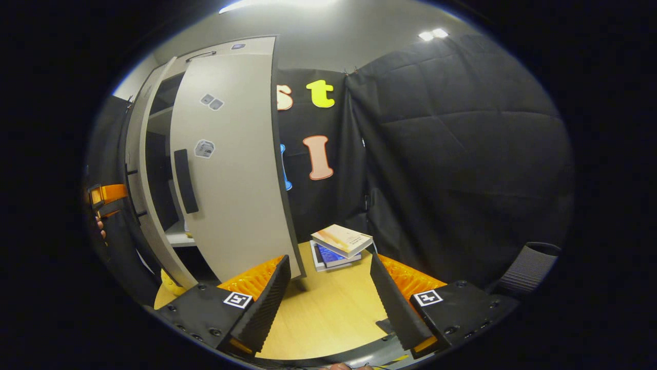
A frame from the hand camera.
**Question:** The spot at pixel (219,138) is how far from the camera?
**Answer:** About 28.4 centimetres.

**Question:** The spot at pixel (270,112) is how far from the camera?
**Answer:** About 32.4 centimetres.

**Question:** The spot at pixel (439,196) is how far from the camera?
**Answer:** About 64.5 centimetres.

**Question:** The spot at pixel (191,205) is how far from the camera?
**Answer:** About 26.3 centimetres.

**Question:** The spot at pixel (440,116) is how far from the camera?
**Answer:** About 52.5 centimetres.

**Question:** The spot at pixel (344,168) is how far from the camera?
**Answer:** About 104.8 centimetres.

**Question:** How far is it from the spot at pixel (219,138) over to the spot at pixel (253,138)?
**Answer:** About 8.4 centimetres.

